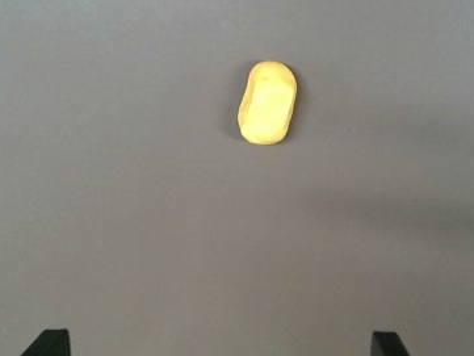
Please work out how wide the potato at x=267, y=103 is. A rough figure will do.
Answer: 2in
